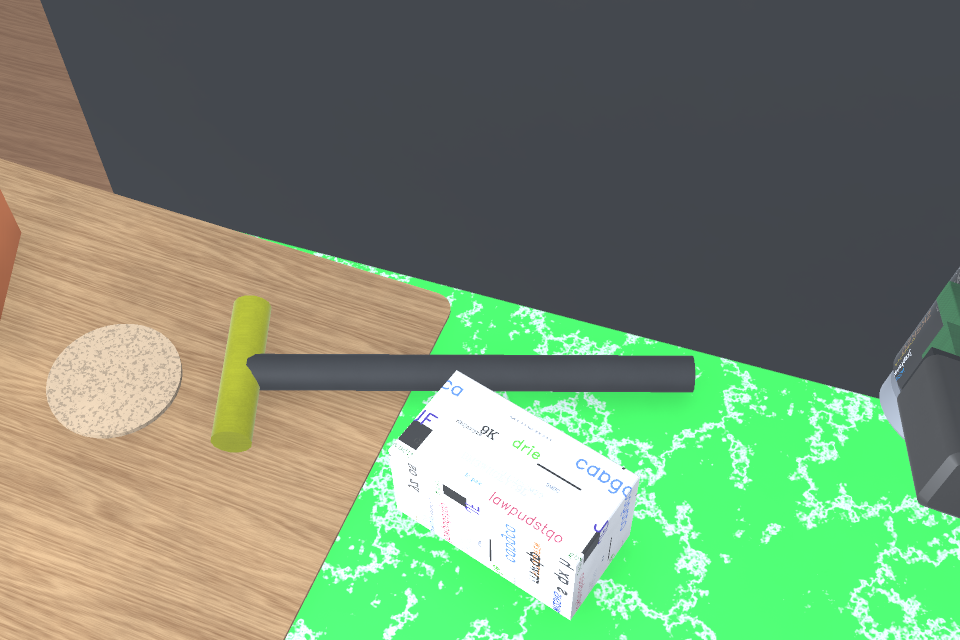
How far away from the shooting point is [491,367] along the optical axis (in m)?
0.82

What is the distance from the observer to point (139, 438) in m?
0.82

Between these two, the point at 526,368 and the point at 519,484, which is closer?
the point at 519,484

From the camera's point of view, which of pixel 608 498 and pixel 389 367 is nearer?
pixel 608 498

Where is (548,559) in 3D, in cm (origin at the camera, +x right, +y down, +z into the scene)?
(3.9, 13.5, 69.8)

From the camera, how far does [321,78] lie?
4.203 ft

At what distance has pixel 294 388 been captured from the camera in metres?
0.83

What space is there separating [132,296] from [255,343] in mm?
118

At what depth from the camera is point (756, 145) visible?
1155 millimetres

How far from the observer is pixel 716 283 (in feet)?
4.36

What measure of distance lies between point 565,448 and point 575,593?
0.08 metres

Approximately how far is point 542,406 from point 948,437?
1.351 ft

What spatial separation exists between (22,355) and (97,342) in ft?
0.17

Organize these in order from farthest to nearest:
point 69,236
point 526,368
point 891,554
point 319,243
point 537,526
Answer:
point 319,243
point 69,236
point 526,368
point 891,554
point 537,526

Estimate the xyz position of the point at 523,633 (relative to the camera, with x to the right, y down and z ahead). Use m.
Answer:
(0.026, 0.188, 0.739)

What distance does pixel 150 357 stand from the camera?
855 millimetres

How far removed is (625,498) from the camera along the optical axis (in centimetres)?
70.9
